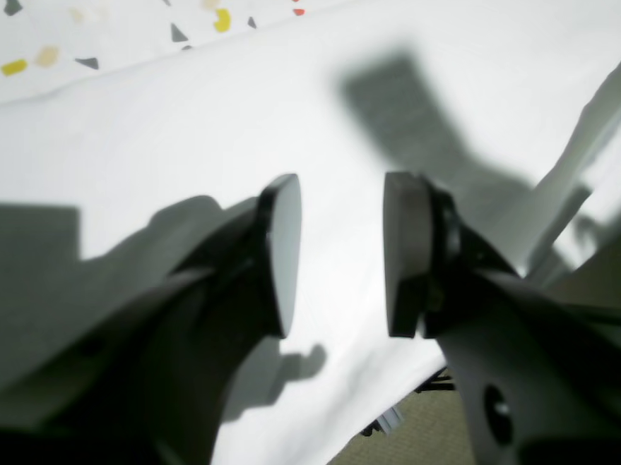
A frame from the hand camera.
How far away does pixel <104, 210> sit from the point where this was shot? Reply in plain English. Roughly 171 millimeters.
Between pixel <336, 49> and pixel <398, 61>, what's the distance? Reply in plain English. I'd say 37 millimeters.
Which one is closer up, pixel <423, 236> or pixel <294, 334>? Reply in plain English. Pixel <423, 236> is nearer the lens.
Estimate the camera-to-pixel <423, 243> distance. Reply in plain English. Depth: 85 millimeters.
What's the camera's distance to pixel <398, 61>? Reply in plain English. About 211 millimeters from the camera.
